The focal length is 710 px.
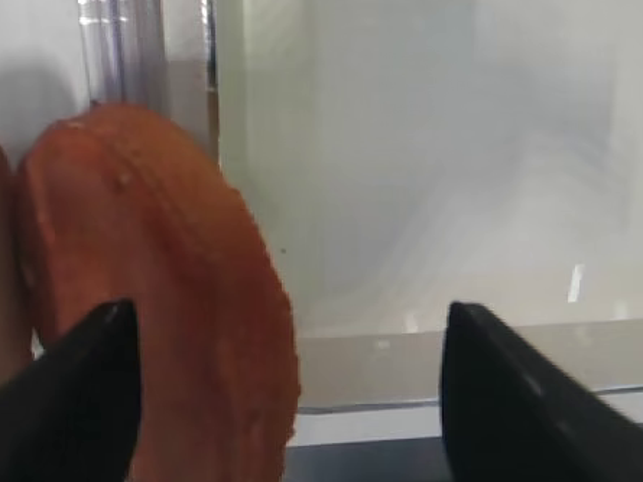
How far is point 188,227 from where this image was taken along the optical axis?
131mm

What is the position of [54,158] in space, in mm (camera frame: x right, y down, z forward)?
(-59, -18, 152)

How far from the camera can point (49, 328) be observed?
177mm

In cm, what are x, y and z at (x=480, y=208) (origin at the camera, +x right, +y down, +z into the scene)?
(4.9, -1.0, 22.3)

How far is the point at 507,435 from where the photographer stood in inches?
3.73

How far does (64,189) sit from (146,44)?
0.06 meters

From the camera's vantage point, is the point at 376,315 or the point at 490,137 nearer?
the point at 490,137

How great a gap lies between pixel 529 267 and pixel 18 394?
181mm

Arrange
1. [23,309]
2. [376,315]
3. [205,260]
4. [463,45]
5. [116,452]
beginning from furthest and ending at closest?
1. [376,315]
2. [463,45]
3. [23,309]
4. [205,260]
5. [116,452]

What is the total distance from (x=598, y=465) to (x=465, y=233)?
0.15m

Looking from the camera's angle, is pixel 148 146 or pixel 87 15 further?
pixel 87 15

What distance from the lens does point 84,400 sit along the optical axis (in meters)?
0.09

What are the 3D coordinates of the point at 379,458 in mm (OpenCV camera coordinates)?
(41, 155, 533)

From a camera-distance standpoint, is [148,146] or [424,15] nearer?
[148,146]

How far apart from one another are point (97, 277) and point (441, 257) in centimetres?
11.5

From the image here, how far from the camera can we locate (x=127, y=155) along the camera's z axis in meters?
0.14

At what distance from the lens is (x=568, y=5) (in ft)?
0.65

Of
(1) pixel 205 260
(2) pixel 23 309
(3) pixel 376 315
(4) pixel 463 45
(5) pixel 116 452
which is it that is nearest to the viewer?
(5) pixel 116 452

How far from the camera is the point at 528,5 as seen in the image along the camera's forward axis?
197 millimetres

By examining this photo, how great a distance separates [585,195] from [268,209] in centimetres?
9.9

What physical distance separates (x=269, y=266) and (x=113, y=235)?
0.03m

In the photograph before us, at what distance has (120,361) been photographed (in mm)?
108

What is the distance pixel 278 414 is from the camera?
14.3 cm
